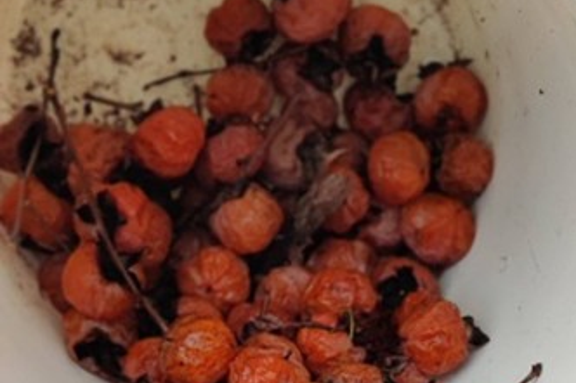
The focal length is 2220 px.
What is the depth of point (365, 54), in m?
0.91
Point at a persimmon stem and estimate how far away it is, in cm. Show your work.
Position in the image: (92, 196)
Edge pixels: (54, 30), (162, 331)
Span in pixels = √((162 − 54)² + (331 − 30)²) = 320 px
Real span ≈ 12.6 cm
Depth = focal length × real span ÷ span in pixels = 2220 × 12.6 ÷ 320 = 87.4 cm
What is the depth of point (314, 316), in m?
0.85
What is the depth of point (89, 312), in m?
0.84
